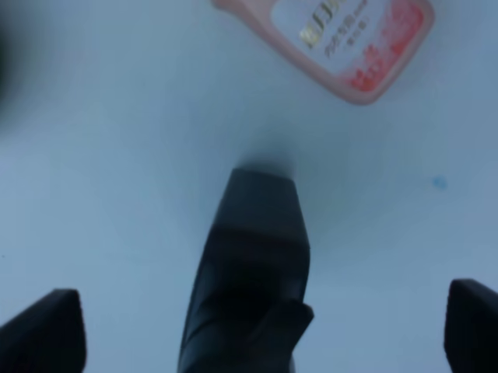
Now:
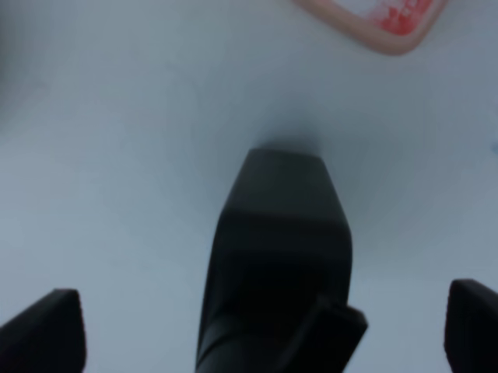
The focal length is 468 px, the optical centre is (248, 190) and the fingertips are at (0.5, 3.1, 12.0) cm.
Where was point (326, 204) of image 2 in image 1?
[293, 224]
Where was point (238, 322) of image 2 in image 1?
[218, 311]
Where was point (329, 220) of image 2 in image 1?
[295, 238]
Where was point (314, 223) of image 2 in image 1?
[282, 239]
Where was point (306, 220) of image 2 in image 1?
[276, 236]
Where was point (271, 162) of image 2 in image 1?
[252, 183]
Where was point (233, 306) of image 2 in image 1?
[215, 299]
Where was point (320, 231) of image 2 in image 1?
[286, 246]
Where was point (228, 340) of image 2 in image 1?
[210, 324]
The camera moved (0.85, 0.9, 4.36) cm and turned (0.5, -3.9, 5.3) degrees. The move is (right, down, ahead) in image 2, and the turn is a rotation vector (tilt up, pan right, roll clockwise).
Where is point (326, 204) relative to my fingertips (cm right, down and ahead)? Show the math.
Same point in image 1: (293, 224)
Lens distortion: small
Corrected for the turn = (293, 224) rotated by (-0.5, 3.9, -5.3) degrees = (329, 223)
Shift in y = 223 - 204 = 19 px
Pixels from centre = 223 - 190 = 33 px
Depth = (focal length * move down - pixels from centre * move ahead) / shift = (468 * 0.9 - 33 * 4.36) / 19 = (421.2 - 143.88) / 19 = 277.32 / 19 = 14.6 cm
Right of the camera = (x - centre x) * depth / focal length = (326 - 248) * 14.6 / 468 = 2.4 cm
Down from the camera = (y - centre y) * depth / focal length = (204 - 190) * 14.6 / 468 = 0.4 cm
Offset = (right, down, depth) - fingertips = (2.4, 0.4, 14.6) - (0.5, 3.1, 12.0) = (1.9, -2.7, 2.6) cm
If I closed now, would that point be between the fingertips? no
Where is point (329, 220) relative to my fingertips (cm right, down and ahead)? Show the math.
Same point in image 1: (295, 238)
Lens distortion: small
Corrected for the turn = (295, 238) rotated by (-0.5, 3.9, -5.3) degrees = (332, 237)
Shift in y = 237 - 220 = 17 px
Pixels from centre = 237 - 190 = 47 px
Depth = (focal length * move down - pixels from centre * move ahead) / shift = (468 * 0.9 - 47 * 4.36) / 17 = (421.2 - 204.92) / 17 = 216.28 / 17 = 12.7 cm
Right of the camera = (x - centre x) * depth / focal length = (329 - 248) * 12.7 / 468 = 2.2 cm
Down from the camera = (y - centre y) * depth / focal length = (220 - 190) * 12.7 / 468 = 0.8 cm
Offset = (right, down, depth) - fingertips = (2.2, 0.8, 12.7) - (0.5, 3.1, 12.0) = (1.7, -2.3, 0.7) cm
If I closed now, would that point be between the fingertips? no
